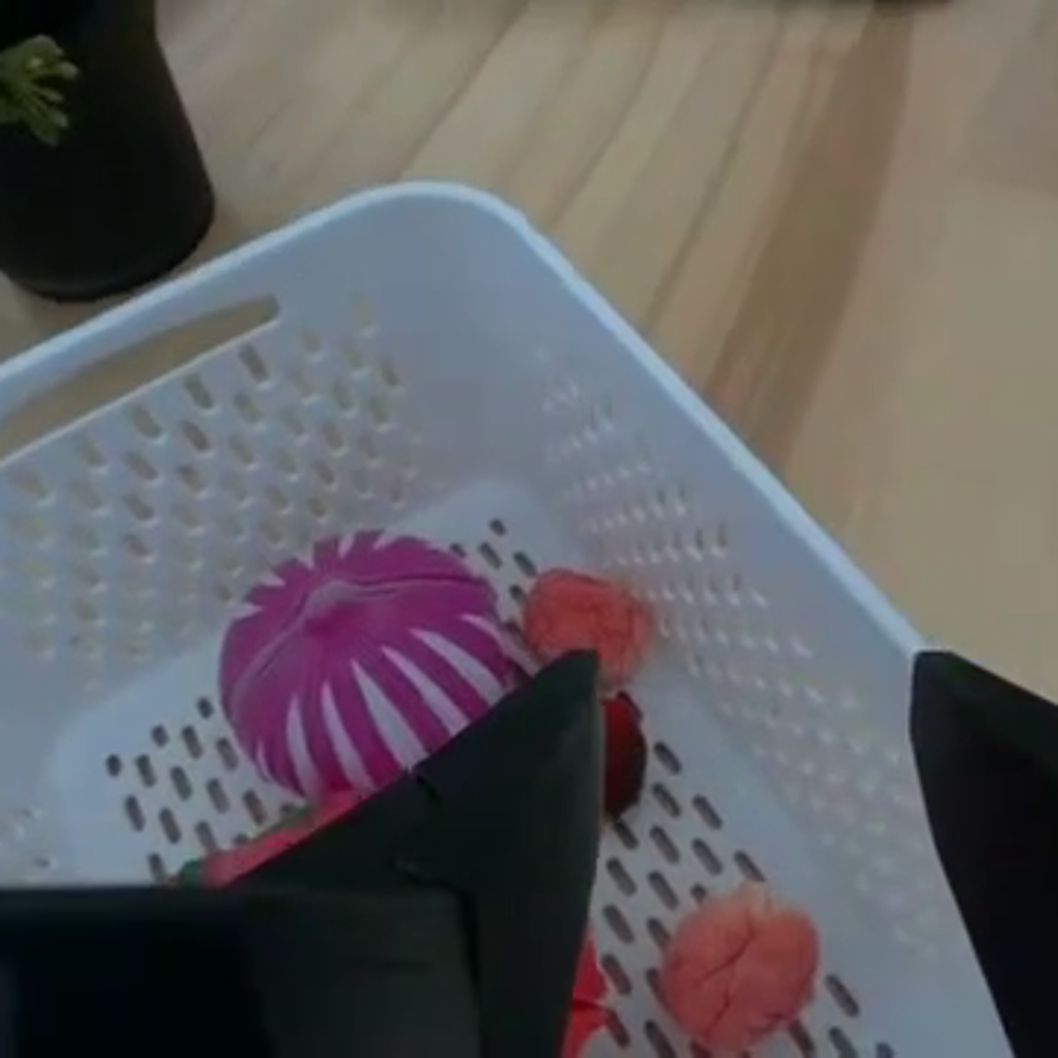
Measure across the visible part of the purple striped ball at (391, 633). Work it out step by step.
True size: about 5.2 cm
Edges: (241, 740), (474, 576)
Apparent size = sqrt((474 - 241)^2 + (740 - 576)^2) = 285 px
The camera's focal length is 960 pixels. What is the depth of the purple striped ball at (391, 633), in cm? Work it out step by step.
Distance from the camera = focal length * true size / apparent size = 960 * 5.2 / 285 = 17.5 cm
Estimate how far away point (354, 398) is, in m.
0.195
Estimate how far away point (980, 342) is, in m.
0.258
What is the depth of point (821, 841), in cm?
18.7
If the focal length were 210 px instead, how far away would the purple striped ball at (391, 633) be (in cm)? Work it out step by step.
Distance from the camera = focal length * true size / apparent size = 210 * 5.2 / 285 = 3.8 cm
